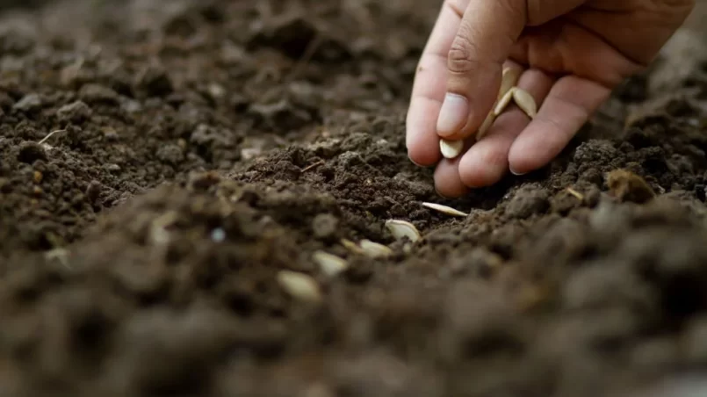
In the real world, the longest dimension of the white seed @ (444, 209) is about 16 millimetres.
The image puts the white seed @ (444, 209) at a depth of 336 millimetres.
